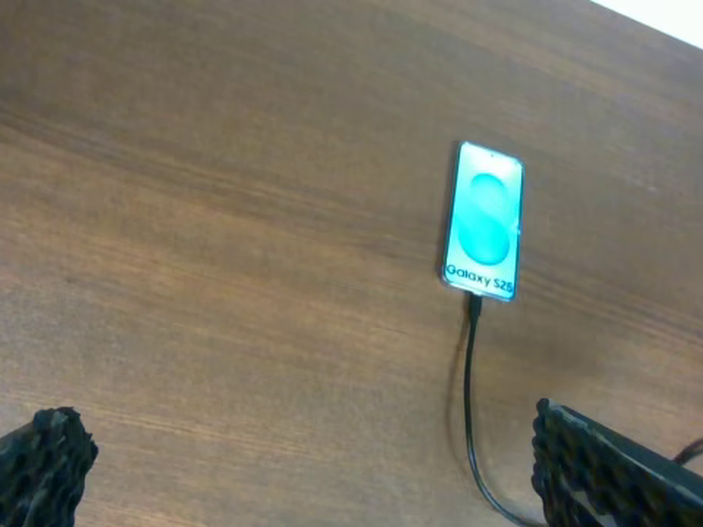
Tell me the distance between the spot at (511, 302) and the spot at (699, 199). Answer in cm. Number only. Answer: 29.9
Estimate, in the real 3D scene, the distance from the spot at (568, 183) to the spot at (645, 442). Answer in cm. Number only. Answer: 25.2
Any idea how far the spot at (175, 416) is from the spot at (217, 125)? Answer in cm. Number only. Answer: 23.3
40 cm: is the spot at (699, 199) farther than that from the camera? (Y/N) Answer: Y
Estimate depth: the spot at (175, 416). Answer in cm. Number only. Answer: 31.5
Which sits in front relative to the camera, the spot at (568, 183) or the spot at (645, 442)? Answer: spot at (645, 442)
